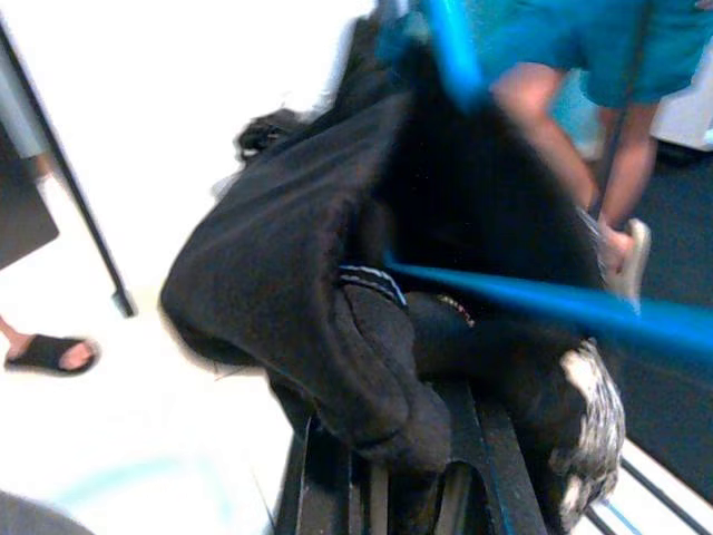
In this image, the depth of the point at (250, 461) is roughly 79.5 cm.
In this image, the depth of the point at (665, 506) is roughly 68.8 cm.
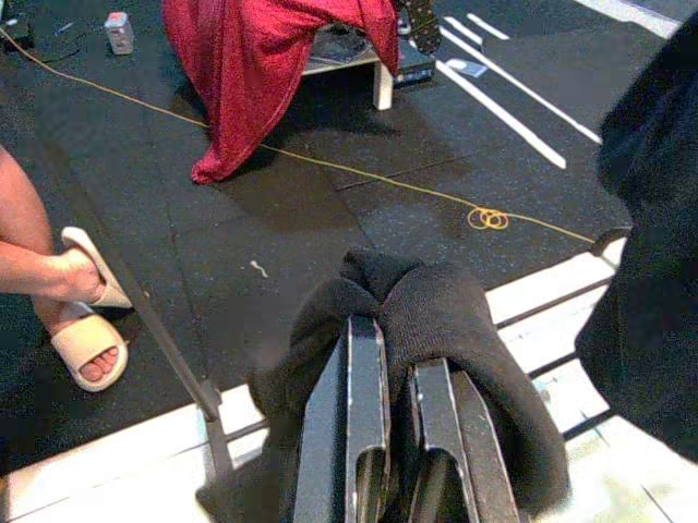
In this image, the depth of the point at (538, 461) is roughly 9.1 cm.
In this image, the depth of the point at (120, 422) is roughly 78.2 cm.
